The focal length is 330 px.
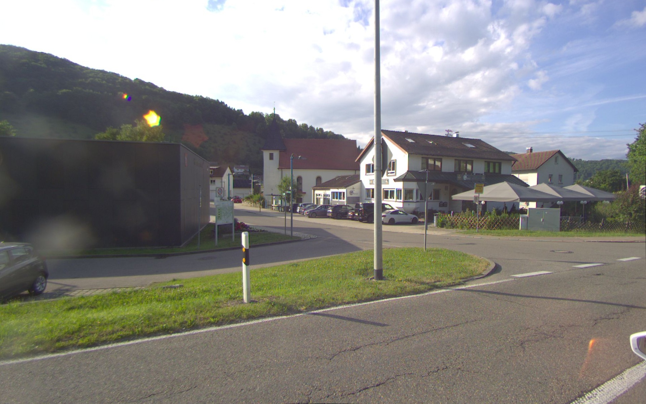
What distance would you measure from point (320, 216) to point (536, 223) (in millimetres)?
21533

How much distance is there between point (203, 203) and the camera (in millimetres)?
29901

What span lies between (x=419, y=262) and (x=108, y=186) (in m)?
17.0

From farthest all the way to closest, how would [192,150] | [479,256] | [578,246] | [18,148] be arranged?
[192,150] → [18,148] → [578,246] → [479,256]

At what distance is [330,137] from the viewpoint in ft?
235

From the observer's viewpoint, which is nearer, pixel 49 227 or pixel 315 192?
pixel 49 227

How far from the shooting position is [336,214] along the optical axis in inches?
1535

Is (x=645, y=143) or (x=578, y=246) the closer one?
(x=578, y=246)

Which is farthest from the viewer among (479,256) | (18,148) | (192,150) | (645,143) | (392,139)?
(645,143)

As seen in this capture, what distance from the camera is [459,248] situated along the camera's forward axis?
40.4 ft

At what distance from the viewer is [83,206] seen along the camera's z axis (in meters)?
17.8

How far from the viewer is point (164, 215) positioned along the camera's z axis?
18749mm

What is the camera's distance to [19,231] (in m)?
17.3

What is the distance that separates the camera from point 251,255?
14.5 m

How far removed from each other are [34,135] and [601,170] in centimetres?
5480

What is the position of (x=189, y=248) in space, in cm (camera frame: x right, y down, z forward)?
(-683, 213, 1666)

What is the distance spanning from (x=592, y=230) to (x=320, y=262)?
742 inches

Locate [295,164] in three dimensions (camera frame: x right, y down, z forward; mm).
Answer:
(-6083, -7805, 67085)

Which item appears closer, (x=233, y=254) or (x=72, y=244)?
(x=233, y=254)

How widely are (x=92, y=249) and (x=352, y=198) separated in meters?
31.9

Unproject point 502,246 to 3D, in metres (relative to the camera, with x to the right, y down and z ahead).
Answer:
(7.47, 1.69, 13.99)

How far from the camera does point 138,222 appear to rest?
18486mm

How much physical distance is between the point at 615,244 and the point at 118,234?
24580 mm
